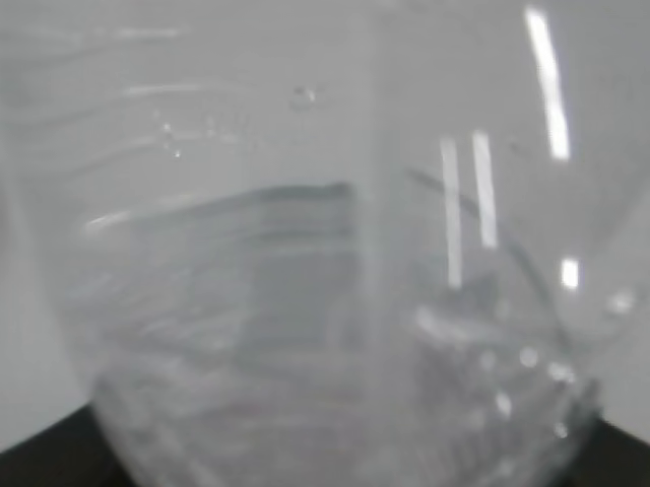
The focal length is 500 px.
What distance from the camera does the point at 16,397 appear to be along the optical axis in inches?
13.17

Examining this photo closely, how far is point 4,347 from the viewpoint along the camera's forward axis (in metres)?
0.342

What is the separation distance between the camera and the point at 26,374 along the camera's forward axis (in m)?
0.337

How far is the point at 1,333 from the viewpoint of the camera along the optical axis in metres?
0.343

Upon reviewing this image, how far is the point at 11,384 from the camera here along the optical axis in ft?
1.104

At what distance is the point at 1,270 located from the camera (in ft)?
1.160

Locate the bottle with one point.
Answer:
(325,255)
